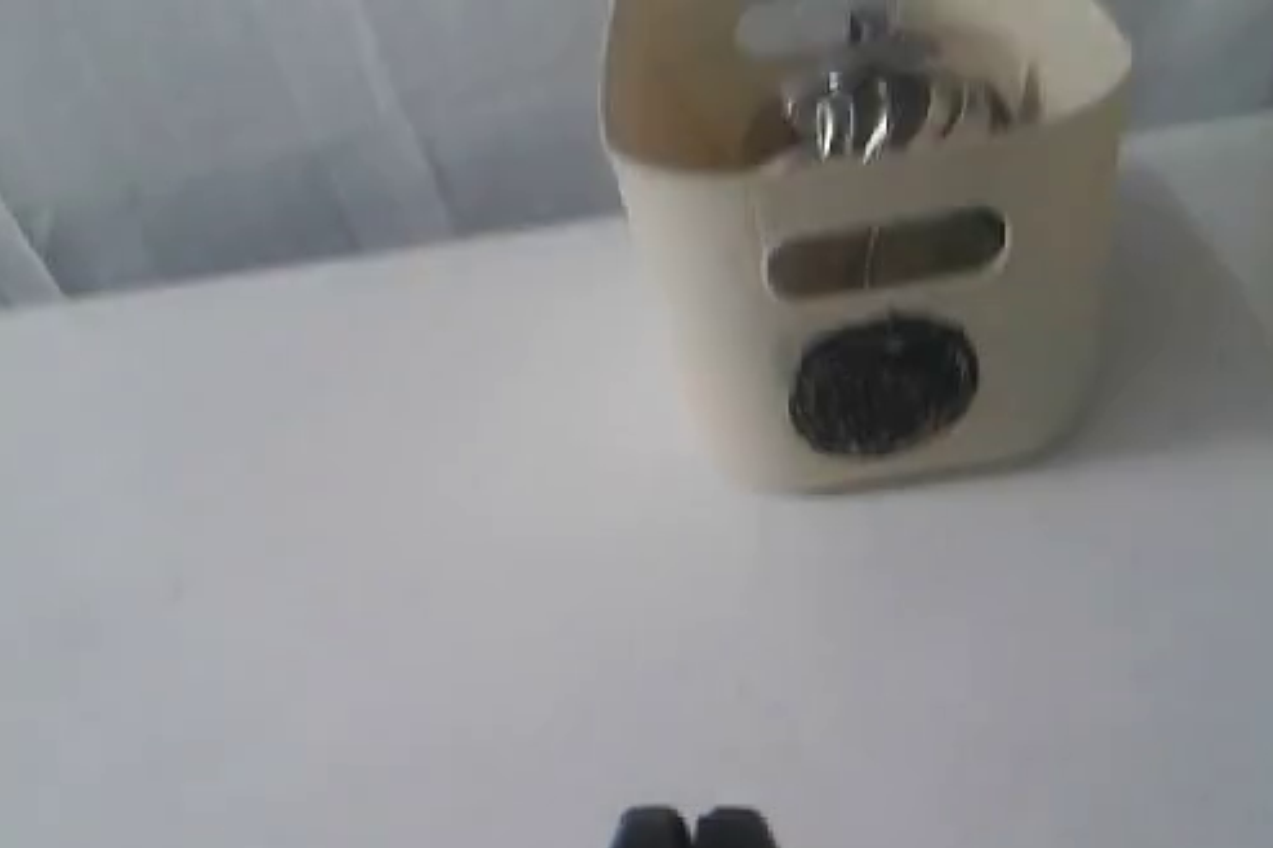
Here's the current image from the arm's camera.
[request] how wide would u say the black circle at (x=880, y=385) is
[reply] 6.6 centimeters
[request] Tell me how far it is between the black circle at (x=880, y=385) and the circle bin at (x=887, y=320).
[reply] 2.8 centimeters
